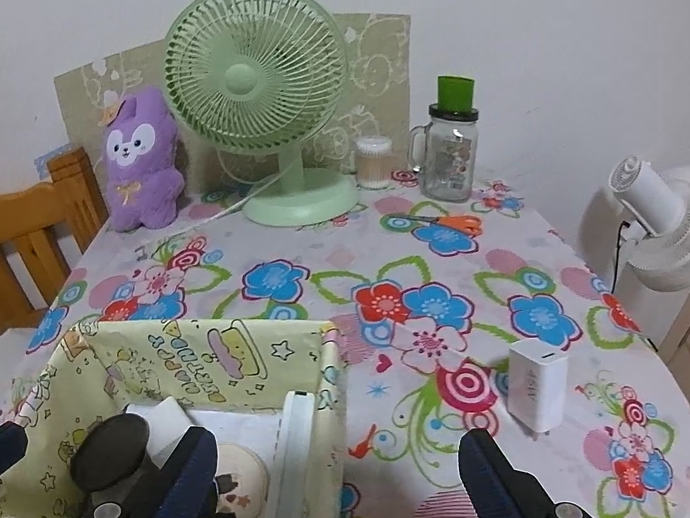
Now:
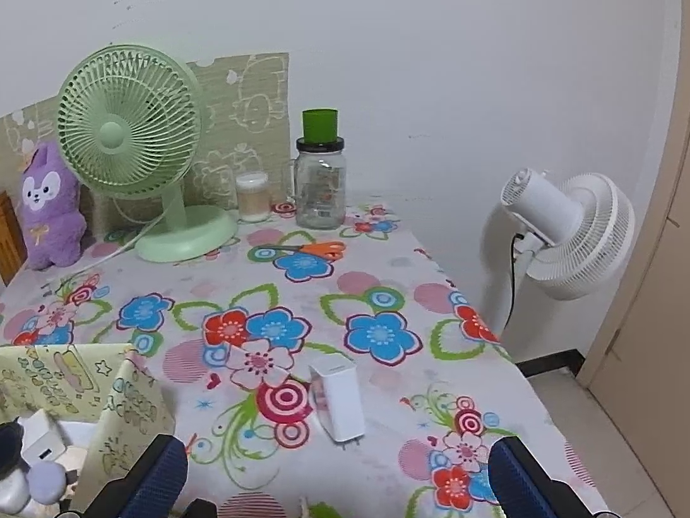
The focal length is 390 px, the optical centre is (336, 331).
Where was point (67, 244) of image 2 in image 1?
[161, 203]
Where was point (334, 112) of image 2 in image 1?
[470, 82]
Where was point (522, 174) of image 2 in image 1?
[631, 161]
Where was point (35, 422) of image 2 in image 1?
[164, 414]
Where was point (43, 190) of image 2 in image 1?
[134, 144]
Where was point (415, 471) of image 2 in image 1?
[599, 462]
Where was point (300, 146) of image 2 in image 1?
[434, 112]
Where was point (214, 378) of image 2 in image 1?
[383, 359]
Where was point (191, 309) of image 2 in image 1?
[333, 279]
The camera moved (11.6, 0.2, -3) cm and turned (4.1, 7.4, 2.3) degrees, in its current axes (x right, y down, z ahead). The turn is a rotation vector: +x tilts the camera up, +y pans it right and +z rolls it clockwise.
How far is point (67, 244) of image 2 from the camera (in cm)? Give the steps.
In image 1: (161, 203)
Lens distortion: too large to triangulate
Estimated depth ≈ 52.5 cm
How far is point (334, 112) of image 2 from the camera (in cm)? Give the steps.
In image 1: (470, 82)
Lens distortion: too large to triangulate
Estimated depth ≈ 49.6 cm
